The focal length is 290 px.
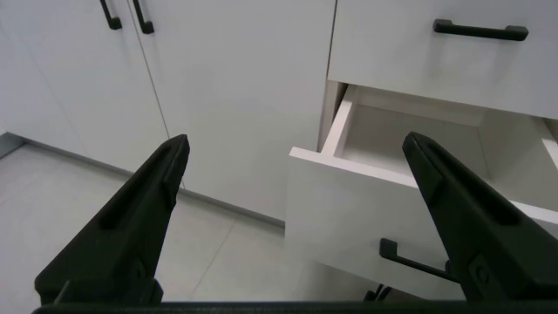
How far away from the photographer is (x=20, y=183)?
970 millimetres

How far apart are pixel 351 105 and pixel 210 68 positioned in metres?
0.28

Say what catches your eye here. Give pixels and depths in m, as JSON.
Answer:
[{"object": "pale floor", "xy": [70, 201], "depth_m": 0.924}]

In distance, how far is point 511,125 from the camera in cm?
52.2

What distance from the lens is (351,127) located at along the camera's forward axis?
66.3cm

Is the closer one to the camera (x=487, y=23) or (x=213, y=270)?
(x=487, y=23)

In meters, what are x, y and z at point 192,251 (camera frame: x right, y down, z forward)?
(-0.246, 0.258, 0.814)

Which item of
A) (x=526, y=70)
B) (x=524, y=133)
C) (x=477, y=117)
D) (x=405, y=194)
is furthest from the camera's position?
(x=477, y=117)

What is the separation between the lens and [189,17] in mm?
506

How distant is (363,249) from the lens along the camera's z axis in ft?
1.39

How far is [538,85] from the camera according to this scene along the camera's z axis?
0.39 m

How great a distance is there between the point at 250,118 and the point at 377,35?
0.29 metres

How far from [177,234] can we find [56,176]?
52.1 centimetres

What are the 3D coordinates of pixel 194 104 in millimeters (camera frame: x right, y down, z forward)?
(-183, -126, 626)

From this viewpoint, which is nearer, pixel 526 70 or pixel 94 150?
pixel 526 70

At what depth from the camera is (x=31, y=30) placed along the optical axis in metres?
0.67

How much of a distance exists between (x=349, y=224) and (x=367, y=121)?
1.170ft

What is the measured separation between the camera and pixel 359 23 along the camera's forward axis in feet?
1.37
